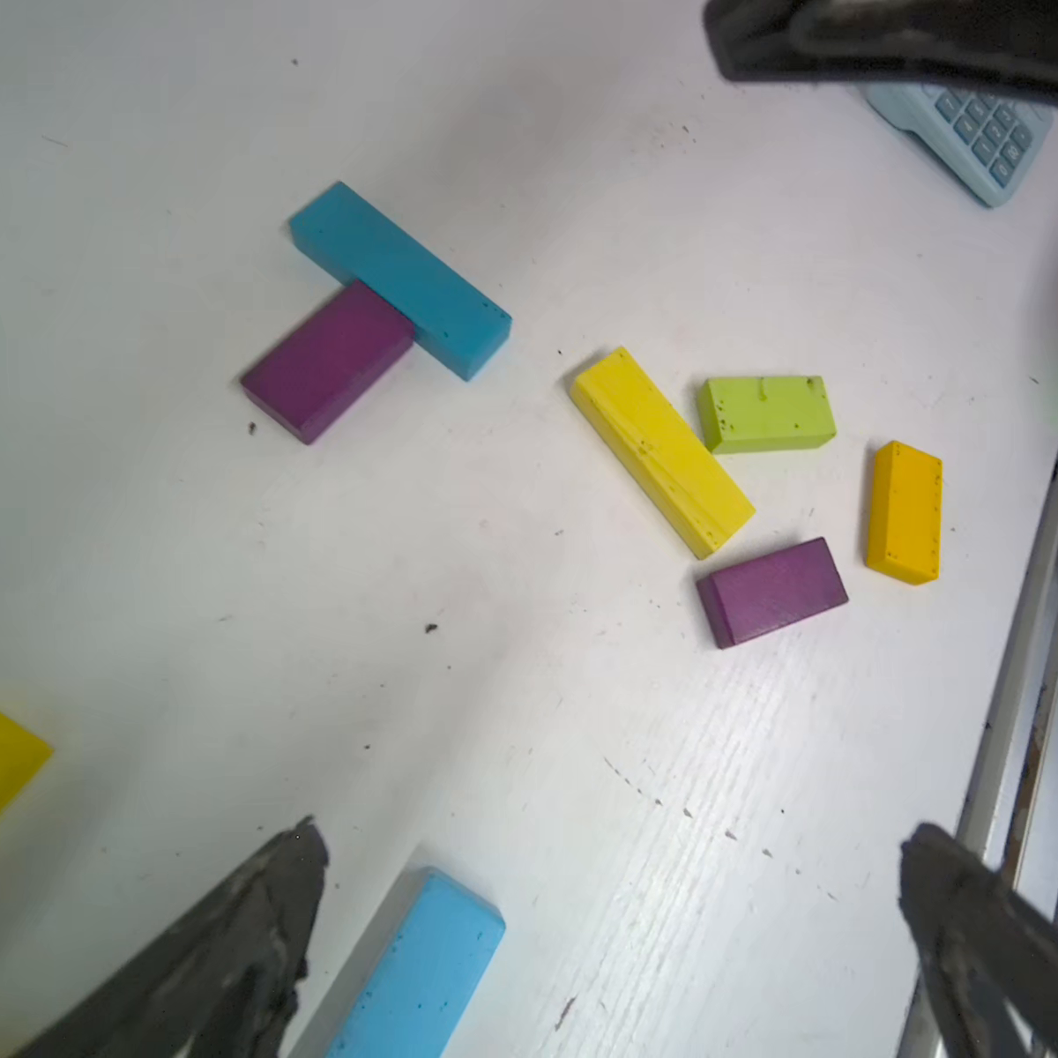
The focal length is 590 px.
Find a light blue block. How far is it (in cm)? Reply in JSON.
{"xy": [352, 240], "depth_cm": 23.9}
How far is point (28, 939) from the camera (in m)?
0.16
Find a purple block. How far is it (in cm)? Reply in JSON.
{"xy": [352, 339], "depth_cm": 22.8}
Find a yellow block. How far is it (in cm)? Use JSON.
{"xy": [646, 431], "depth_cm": 25.0}
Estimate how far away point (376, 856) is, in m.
0.19
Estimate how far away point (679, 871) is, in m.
0.21
